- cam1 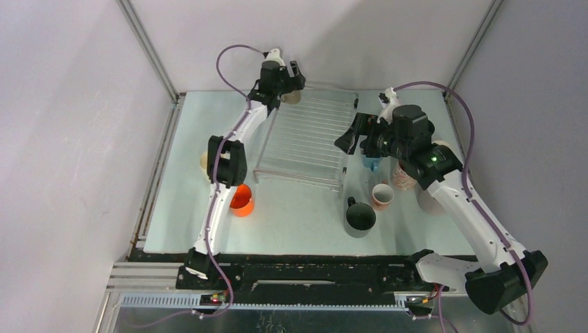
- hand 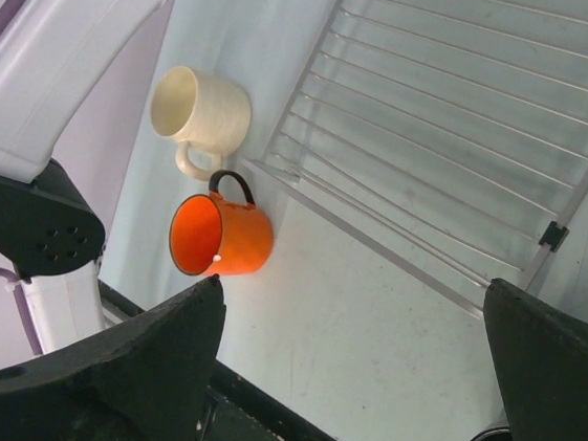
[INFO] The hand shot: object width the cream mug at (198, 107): 121 mm
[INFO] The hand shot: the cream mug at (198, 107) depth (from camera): 521 mm
